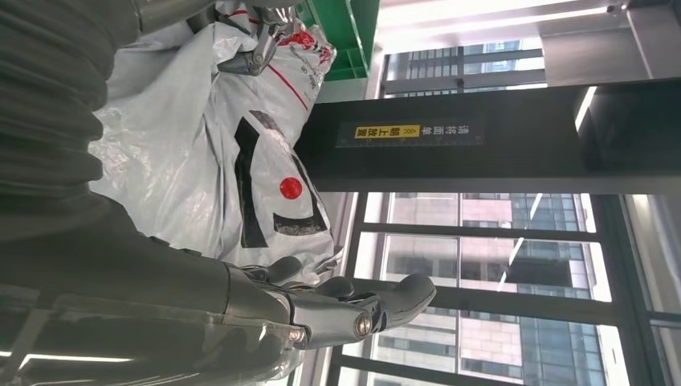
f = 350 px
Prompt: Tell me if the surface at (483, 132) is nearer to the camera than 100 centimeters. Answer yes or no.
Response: Yes.

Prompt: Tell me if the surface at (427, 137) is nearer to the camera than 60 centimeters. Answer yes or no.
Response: Yes.

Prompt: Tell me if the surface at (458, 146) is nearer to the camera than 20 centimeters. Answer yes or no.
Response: No.

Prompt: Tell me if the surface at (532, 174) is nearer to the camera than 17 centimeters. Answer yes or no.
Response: No.

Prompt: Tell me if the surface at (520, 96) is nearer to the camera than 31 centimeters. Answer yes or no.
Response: No.

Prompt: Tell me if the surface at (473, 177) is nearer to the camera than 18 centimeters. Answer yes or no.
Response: No.

